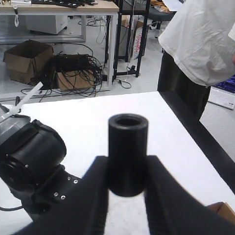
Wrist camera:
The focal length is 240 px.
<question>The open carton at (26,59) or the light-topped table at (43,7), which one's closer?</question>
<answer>It's the light-topped table.</answer>
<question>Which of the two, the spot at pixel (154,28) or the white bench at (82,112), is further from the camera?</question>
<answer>It would be the spot at pixel (154,28).</answer>
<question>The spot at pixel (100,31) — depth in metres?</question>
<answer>Its depth is about 3.28 m.</answer>
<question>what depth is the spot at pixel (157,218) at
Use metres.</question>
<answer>Depth: 0.09 m.</answer>
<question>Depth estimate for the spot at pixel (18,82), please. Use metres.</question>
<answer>The camera is 2.19 m from the spot at pixel (18,82).</answer>
